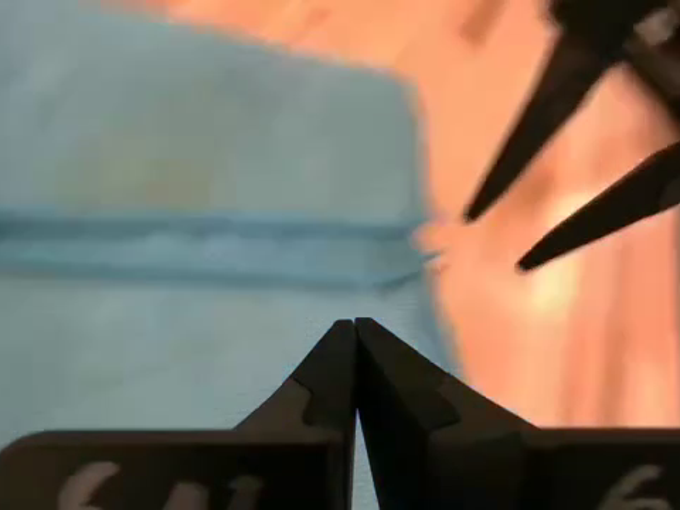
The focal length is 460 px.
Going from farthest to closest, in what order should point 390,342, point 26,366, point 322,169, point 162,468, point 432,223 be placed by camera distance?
point 432,223, point 322,169, point 26,366, point 390,342, point 162,468

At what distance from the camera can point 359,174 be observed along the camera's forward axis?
21.3 centimetres

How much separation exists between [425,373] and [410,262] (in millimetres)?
137

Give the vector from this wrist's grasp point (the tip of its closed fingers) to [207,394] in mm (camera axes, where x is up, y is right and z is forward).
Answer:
(-23, -44, 29)

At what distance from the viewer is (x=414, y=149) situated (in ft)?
0.802

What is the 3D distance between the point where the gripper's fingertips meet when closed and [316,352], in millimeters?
26

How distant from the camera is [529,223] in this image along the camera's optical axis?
0.278m

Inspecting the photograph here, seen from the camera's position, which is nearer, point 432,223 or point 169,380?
point 169,380

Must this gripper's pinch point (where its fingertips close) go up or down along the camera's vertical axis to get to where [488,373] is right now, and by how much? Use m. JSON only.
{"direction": "down", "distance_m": 0.033}

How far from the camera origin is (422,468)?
0.060 metres

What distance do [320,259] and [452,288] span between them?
0.072 metres

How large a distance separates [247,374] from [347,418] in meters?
0.095

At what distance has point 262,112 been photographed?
0.640 feet

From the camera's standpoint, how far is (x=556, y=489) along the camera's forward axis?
3.7 cm

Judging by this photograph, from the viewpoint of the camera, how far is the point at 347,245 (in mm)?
194

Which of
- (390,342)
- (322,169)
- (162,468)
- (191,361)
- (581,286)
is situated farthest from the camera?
(581,286)

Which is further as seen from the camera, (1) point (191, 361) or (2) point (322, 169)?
(2) point (322, 169)

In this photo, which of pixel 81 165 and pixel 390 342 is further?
pixel 81 165

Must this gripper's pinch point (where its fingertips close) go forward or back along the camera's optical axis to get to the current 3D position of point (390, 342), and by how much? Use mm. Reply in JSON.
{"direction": "back", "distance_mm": 19}

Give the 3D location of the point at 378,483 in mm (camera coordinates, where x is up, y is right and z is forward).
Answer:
(-42, 7, 84)

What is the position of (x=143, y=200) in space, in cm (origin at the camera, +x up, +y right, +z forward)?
(1.8, -6.6, 15.1)

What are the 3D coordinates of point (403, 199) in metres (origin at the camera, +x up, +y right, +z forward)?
(0.027, 0.030, 0.225)

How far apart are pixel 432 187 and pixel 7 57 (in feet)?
0.613

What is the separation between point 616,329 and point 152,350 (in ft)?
0.901

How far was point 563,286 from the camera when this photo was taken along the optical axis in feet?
0.897

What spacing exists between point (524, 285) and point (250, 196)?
15.9 cm

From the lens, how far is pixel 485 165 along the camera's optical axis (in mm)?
276
